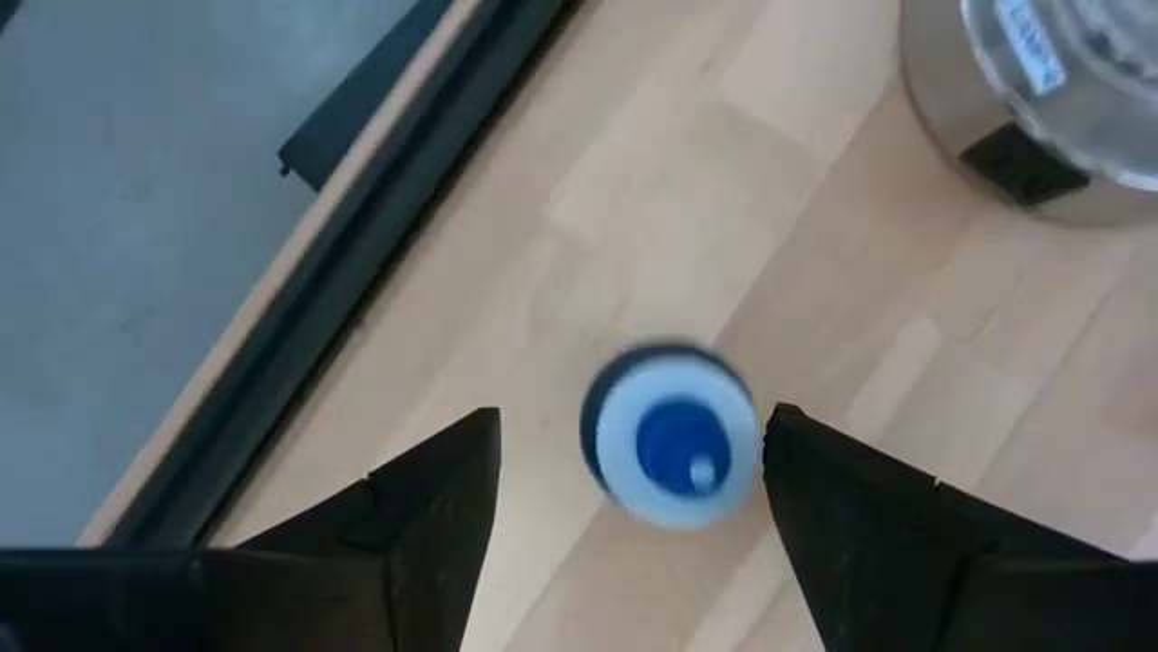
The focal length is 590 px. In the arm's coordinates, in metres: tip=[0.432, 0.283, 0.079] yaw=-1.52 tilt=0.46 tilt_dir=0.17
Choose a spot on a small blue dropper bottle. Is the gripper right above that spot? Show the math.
Small blue dropper bottle: pixel (670, 441)
Where the gripper would land: (638, 434)
Offset right in the image ≈ 0.005 m
Offset up in the image ≈ 0.000 m
Image right, in the arm's axes = (cos(yaw), sin(yaw)) = (cos(-1.52), sin(-1.52)) = (0.051, -0.999)
Image up, in the arm's axes = (-sin(yaw), cos(yaw)) = (0.999, 0.051)
Move = offset right * image right + offset up * image up = 0.005 * (0.051, -0.999) + 0.000 * (0.999, 0.051) = (0.000, -0.005) m
Goal = tip + move = (0.432, 0.283) + (0.000, -0.005) = (0.432, 0.278) m
Distance to move = sqrt(0.000^2 + (-0.005)^2) = 0.005 m
Lined up (within 0.02 m)? 0.005 < 0.02, so yes
